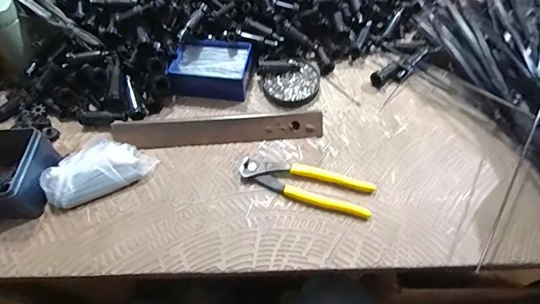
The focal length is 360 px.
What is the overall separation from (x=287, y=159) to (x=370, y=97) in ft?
0.550

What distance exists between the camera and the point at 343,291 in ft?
3.394

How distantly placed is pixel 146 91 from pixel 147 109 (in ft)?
0.092

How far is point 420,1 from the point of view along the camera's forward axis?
0.607 metres

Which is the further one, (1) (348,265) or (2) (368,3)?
(2) (368,3)

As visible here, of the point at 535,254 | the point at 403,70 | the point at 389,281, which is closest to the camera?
the point at 535,254

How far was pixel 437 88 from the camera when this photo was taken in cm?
55.2

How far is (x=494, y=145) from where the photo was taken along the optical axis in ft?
1.621

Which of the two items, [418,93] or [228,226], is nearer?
[228,226]

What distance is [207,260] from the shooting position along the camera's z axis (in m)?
0.415

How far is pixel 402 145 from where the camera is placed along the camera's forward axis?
49.7 centimetres

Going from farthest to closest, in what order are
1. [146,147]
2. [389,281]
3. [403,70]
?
[389,281] > [403,70] > [146,147]

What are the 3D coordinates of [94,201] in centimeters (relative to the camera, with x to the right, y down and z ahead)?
(-22.1, 6.2, 45.8)

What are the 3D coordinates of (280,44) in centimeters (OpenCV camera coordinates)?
(1.6, -16.8, 56.7)

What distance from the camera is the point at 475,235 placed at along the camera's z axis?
16.64 inches

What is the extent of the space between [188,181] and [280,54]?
0.248m

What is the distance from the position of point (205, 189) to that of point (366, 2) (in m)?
0.406

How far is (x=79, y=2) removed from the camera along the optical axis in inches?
22.05

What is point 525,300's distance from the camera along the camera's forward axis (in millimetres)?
932

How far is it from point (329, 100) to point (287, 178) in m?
0.148

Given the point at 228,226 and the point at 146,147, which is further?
the point at 146,147

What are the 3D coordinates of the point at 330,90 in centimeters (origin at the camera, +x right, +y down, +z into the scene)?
(9.3, -9.4, 55.2)

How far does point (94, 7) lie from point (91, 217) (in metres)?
0.316
